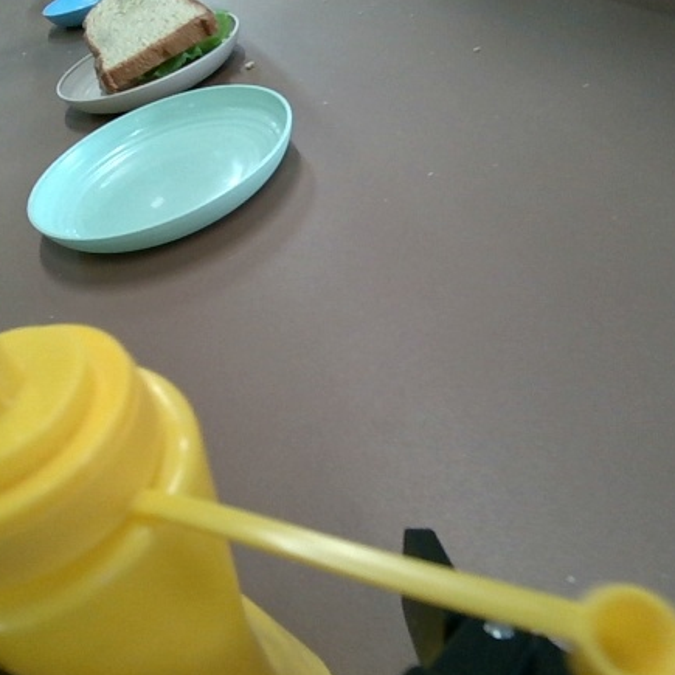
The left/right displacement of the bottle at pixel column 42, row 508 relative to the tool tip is 1.9 centimetres to the left.
